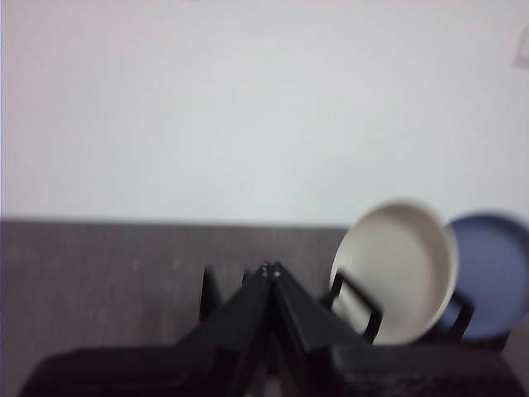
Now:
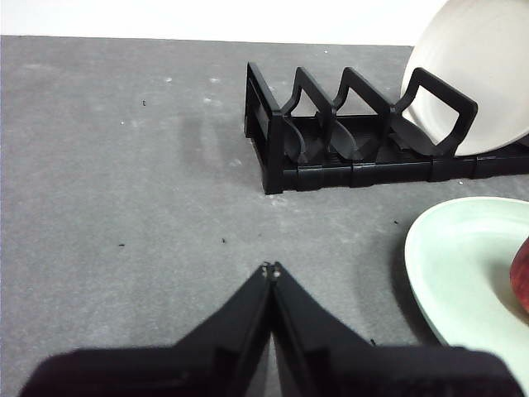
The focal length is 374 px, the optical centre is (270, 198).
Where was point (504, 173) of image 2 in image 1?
hidden
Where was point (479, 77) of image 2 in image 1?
[384, 280]
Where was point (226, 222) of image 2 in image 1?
out of view
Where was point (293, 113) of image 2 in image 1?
hidden
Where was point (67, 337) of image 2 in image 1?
out of view
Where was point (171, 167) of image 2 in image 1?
hidden
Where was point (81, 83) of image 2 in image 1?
[57, 271]
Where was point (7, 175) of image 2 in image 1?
out of view
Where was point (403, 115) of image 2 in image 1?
[332, 304]
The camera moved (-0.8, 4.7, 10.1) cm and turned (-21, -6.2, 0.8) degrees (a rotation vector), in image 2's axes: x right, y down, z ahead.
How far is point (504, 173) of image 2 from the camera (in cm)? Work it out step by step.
Same point in image 1: hidden, so can't triangulate
Estimated depth ≈ 38.7 cm
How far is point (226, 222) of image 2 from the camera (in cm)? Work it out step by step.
Same point in image 1: out of view, so can't triangulate
Estimated depth ≈ 29.9 cm
